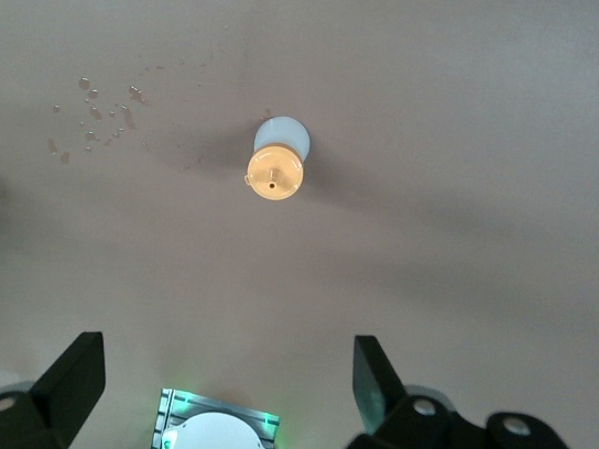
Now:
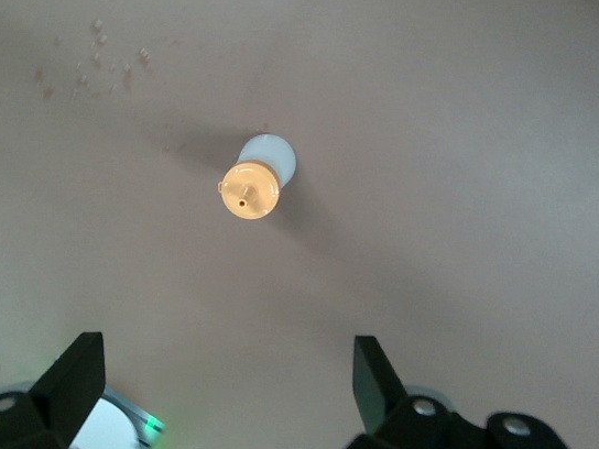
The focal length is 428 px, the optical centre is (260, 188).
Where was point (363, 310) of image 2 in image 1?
[423, 246]
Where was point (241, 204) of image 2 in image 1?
[271, 186]
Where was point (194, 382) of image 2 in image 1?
[291, 368]
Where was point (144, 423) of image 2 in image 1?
[260, 421]
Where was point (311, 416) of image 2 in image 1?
[410, 362]
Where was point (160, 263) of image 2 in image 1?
[220, 272]
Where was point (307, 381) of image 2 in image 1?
[395, 331]
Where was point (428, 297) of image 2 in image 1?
[480, 212]
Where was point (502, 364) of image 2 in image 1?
[576, 249]
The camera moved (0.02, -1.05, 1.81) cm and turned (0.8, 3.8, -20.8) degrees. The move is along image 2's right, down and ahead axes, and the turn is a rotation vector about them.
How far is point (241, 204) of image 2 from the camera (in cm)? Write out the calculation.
Match in image 1: (271, 186)
Lens distortion: small
With the camera's turn undone = (271, 186) rotated by (-0.8, -3.8, 20.8) degrees = (242, 191)
Shift in y = 191 - 204 = -13 px
Pixels from centre = 191 - 188 = 3 px
Depth = (focal length * move down - pixels from centre * move ahead) / shift = (428 * (-1.05) - 3 * 1.81) / (-13) = (-449.4 - 5.43) / (-13) = -454.83 / (-13) = 35.0 cm
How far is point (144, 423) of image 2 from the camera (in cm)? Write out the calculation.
Match in image 1: (260, 421)
Lens distortion: small
With the camera's turn undone = (260, 421) rotated by (-0.8, -3.8, 20.8) degrees = (147, 410)
Shift in y = 410 - 423 = -13 px
Pixels from centre = 410 - 188 = 222 px
Depth = (focal length * move down - pixels from centre * move ahead) / shift = (428 * (-1.05) - 222 * 1.81) / (-13) = (-449.4 - 401.82) / (-13) = -851.22 / (-13) = 65.5 cm
